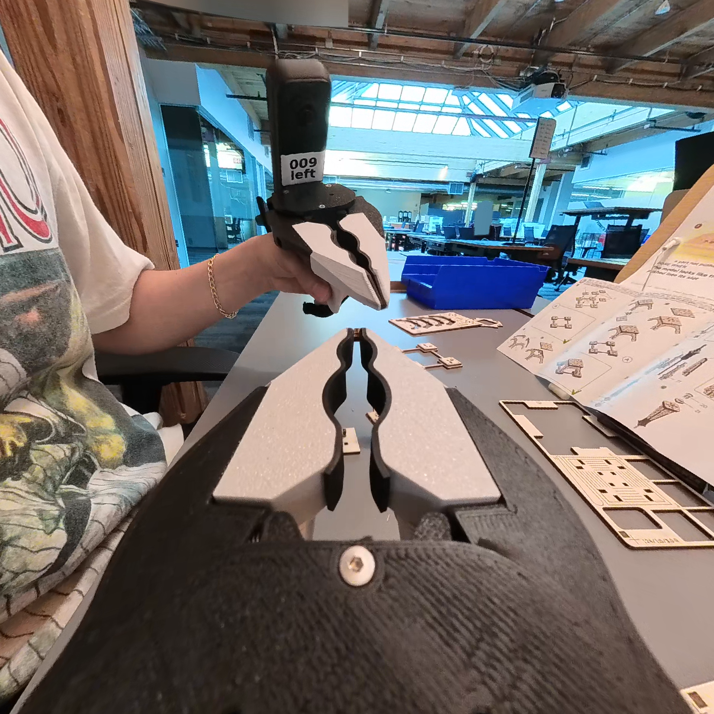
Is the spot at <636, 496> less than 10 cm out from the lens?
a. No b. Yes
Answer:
a.
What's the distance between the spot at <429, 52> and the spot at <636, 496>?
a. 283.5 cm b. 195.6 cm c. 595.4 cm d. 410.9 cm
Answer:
c.
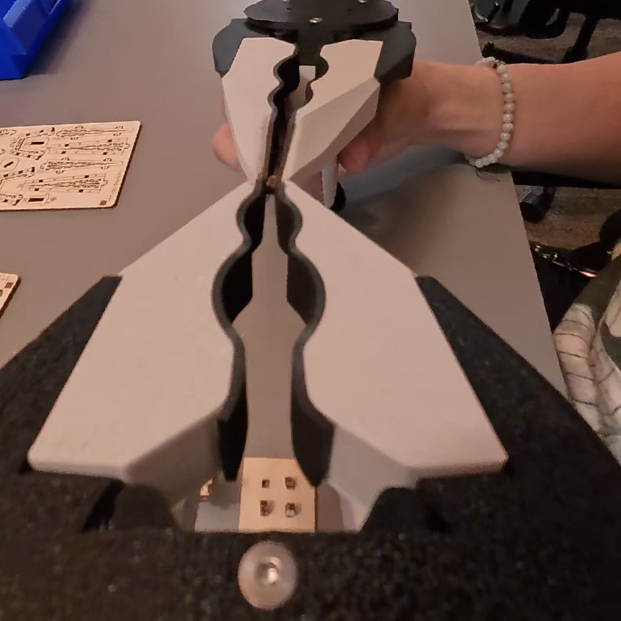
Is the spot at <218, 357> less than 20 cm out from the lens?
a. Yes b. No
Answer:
a.
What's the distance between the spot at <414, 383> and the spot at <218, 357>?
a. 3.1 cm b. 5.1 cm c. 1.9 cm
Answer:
a.
